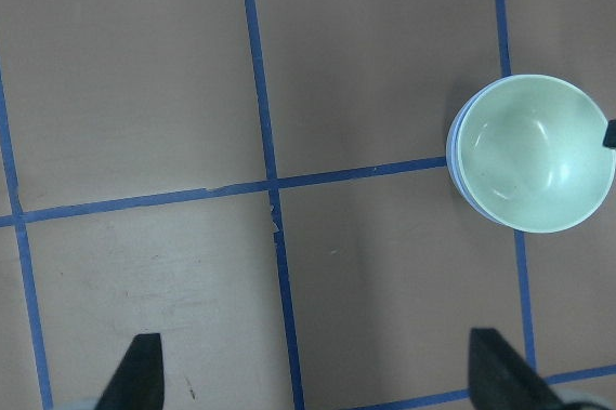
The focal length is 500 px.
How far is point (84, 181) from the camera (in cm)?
47.3
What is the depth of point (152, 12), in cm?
46.8
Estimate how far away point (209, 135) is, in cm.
47.8
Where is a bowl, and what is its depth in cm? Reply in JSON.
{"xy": [528, 160], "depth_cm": 48.4}
